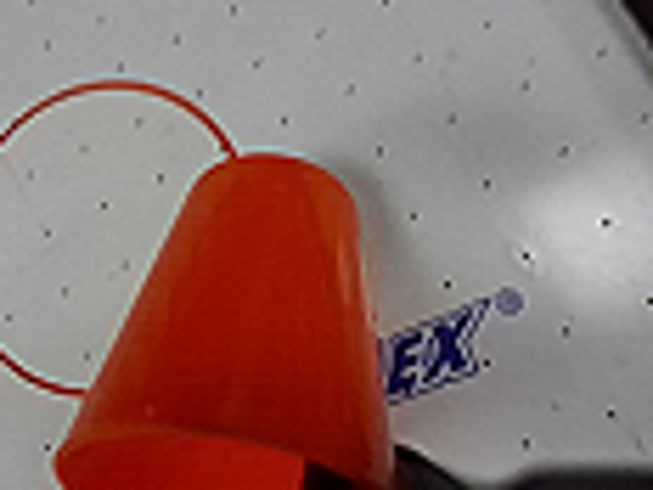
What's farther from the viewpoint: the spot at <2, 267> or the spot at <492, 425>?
the spot at <2, 267>
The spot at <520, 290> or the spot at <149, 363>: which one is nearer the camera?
the spot at <149, 363>
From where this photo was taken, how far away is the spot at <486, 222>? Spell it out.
seventeen centimetres
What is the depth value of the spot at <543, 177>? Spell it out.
seventeen centimetres
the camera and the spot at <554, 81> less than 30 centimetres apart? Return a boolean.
true
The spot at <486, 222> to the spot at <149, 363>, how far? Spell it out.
twelve centimetres
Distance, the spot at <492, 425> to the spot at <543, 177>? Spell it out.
eight centimetres
